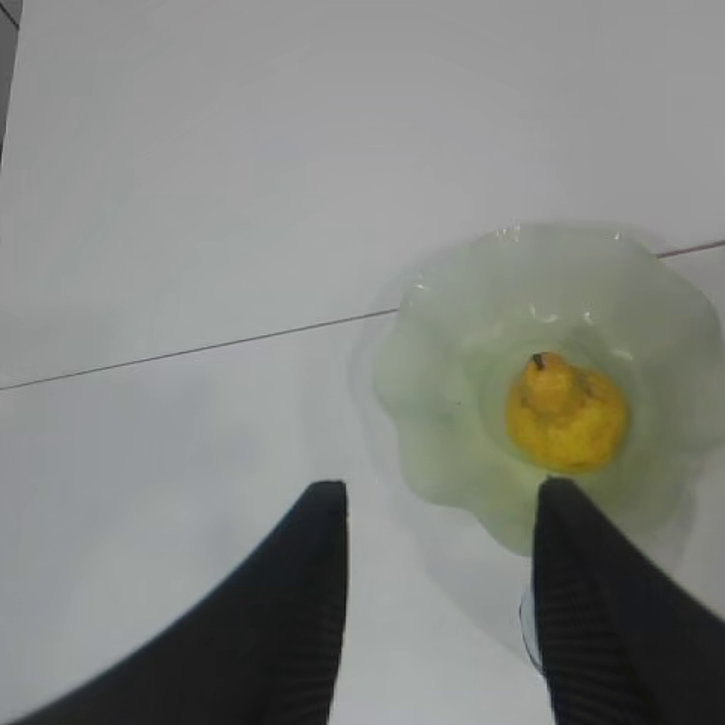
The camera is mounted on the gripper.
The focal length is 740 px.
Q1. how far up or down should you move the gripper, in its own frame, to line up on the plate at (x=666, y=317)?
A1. Shift 8.9 centimetres down.

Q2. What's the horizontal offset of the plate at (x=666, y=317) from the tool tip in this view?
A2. 15.2 centimetres to the right, more or less.

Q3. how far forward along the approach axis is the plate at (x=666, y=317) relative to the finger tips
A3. About 35.6 centimetres, forward only.

